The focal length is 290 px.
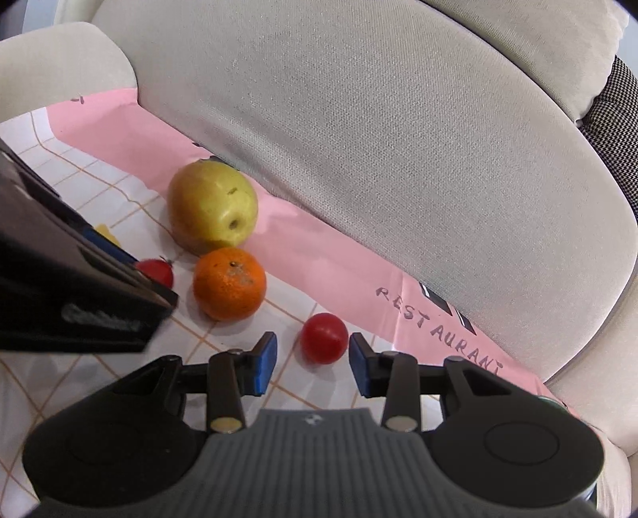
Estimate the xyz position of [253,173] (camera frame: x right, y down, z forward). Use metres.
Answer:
(-0.065, -0.101, 0.309)

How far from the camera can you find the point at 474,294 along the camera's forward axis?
0.31 metres

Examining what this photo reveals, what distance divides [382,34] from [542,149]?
0.21m

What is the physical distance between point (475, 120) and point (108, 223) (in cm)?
33.7

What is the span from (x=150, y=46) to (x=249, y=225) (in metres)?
0.34

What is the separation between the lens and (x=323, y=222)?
29.7cm

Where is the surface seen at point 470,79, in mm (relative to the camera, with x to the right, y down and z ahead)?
(164, -196, 237)

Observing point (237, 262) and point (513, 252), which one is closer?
point (237, 262)

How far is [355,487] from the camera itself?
3.9 cm

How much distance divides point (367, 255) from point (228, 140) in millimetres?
195

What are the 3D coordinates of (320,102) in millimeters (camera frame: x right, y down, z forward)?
(7, -166, 270)

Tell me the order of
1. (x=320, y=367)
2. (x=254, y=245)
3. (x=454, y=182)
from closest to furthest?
(x=320, y=367) < (x=254, y=245) < (x=454, y=182)

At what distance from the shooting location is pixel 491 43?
24.0cm

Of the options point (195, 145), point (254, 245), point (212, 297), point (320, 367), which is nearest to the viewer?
point (212, 297)

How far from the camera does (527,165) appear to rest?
9.83 inches

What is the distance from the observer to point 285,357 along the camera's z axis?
0.18 metres

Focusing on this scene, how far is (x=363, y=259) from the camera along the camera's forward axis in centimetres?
27.4

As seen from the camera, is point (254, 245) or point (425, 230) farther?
point (425, 230)

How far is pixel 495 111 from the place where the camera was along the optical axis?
0.790 ft

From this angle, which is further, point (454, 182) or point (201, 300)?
point (454, 182)

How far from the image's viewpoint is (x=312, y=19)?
0.24 m

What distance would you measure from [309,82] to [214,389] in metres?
0.29

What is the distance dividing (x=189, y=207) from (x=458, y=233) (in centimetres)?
25.5
